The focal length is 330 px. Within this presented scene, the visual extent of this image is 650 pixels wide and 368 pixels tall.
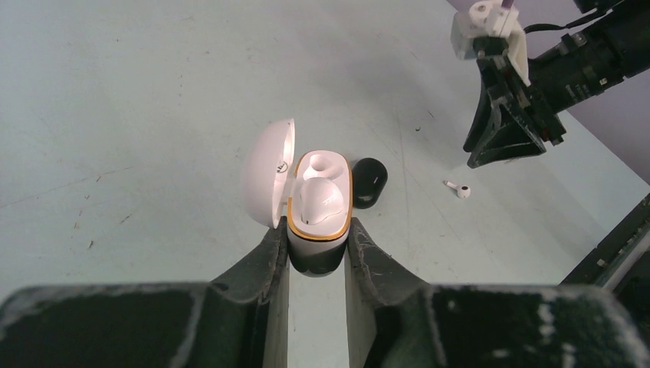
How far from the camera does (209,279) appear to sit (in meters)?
0.271

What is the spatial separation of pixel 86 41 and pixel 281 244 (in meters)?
0.412

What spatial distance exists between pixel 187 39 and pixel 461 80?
0.434 meters

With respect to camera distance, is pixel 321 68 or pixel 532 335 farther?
pixel 321 68

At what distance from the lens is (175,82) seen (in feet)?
1.235

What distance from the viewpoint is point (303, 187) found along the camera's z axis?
11.3 centimetres

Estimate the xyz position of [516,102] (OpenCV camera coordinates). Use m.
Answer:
(0.169, -0.074, 0.292)

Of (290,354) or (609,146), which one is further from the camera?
(609,146)

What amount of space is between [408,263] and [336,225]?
247 mm

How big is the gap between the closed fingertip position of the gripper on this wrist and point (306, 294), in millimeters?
159

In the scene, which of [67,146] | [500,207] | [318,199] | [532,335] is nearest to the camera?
[532,335]

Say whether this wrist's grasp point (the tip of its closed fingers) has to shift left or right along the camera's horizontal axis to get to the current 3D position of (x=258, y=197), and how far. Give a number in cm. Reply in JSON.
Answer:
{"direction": "left", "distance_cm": 1.9}

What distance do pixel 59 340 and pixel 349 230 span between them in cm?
10.0

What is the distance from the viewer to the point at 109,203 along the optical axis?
0.280 metres

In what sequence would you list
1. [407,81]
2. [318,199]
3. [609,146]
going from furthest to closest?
[609,146], [407,81], [318,199]

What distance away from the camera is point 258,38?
46.5 centimetres

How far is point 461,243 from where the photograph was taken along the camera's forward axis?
368 millimetres

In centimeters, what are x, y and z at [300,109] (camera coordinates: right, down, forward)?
(-3.3, -9.4, 41.1)

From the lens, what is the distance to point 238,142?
356 mm

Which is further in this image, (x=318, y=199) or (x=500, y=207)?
(x=500, y=207)

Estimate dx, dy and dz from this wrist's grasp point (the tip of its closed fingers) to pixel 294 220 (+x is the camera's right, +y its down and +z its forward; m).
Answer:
(-0.008, -0.006, -0.041)

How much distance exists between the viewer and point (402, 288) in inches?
2.90

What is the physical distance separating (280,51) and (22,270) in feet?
1.218

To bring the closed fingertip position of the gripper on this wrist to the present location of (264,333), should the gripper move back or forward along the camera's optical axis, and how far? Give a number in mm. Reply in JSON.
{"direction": "back", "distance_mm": 84}

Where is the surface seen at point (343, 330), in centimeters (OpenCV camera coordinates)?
(1.4, 12.4, 27.9)

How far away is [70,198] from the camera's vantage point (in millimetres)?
273

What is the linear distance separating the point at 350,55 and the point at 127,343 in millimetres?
524
